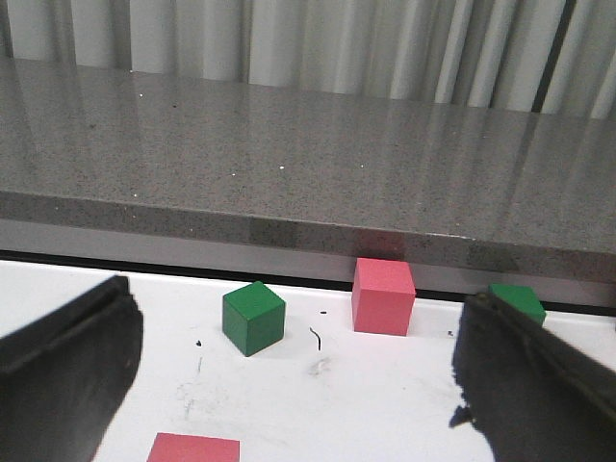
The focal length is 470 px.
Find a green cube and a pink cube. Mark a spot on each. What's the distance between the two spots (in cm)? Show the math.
Green cube: at (253, 319), depth ~ 46.4 cm
Pink cube: at (383, 295), depth ~ 50.2 cm
Gap across the image ~ 13.5 cm
Depth gap = 50.2 - 46.4 = 3.8 cm
Total distance = sqrt(gap across the image**2 + depth gap**2) = sqrt(13.5**2 + 3.8**2) = 14.0 cm
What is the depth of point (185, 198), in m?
0.573
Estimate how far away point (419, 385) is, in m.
0.471
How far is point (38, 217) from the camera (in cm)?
56.5
